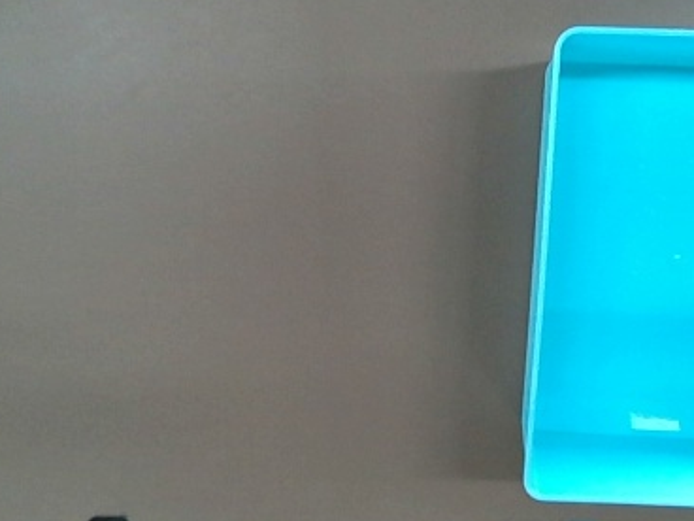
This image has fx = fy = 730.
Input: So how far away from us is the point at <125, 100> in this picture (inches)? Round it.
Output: 23 inches
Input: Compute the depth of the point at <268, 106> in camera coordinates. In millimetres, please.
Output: 577 millimetres
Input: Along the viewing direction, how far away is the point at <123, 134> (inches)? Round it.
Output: 23 inches
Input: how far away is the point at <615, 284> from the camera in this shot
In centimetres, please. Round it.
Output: 57 centimetres
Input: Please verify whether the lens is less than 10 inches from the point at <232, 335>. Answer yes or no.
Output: No
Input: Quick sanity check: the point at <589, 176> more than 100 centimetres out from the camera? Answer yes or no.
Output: No
